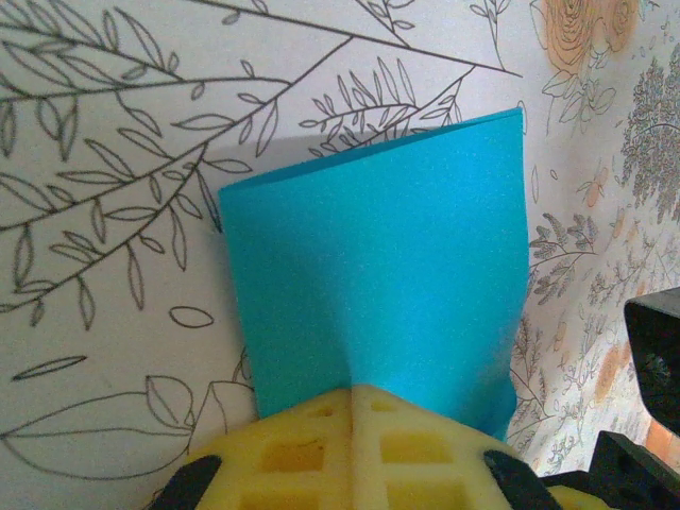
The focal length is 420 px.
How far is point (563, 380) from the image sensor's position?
19.8cm

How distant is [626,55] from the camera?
163 mm

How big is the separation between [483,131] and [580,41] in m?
0.064

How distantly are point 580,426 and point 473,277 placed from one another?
189 mm

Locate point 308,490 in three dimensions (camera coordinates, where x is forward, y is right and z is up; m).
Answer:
(0.058, -0.005, -0.033)

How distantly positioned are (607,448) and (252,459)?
5.81 inches

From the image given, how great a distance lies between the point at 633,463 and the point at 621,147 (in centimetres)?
12.9

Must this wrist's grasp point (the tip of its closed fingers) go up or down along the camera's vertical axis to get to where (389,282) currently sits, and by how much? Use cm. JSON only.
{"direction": "up", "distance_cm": 2.9}

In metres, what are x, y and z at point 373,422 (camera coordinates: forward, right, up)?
(0.073, 0.005, -0.030)

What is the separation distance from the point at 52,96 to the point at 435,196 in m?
0.072

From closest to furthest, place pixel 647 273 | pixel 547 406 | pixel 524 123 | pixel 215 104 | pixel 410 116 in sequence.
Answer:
1. pixel 215 104
2. pixel 410 116
3. pixel 524 123
4. pixel 547 406
5. pixel 647 273

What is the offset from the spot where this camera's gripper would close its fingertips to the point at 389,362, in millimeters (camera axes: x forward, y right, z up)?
(2, 9, 10)

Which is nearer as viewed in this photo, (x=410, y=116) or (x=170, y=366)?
(x=170, y=366)

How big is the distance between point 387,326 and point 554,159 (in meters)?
0.092

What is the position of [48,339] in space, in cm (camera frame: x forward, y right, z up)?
(5.3, -3.8, -1.1)

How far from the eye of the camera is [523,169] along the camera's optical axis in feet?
0.402

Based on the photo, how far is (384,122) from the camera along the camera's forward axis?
0.274ft

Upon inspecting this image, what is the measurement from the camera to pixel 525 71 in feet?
0.379

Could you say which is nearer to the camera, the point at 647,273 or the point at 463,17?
the point at 463,17

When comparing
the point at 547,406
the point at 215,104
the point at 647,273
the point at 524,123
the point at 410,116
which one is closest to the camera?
the point at 215,104

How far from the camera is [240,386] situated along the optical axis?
0.243 ft

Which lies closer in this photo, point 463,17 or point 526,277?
point 463,17

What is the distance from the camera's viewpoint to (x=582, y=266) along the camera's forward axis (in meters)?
0.182

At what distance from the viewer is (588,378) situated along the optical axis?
8.98 inches

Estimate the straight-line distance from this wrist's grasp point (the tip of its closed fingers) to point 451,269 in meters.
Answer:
0.041

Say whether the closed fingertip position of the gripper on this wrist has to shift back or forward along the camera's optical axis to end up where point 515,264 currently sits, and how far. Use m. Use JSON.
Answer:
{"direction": "forward", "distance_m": 0.035}

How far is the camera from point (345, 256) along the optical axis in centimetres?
7.9
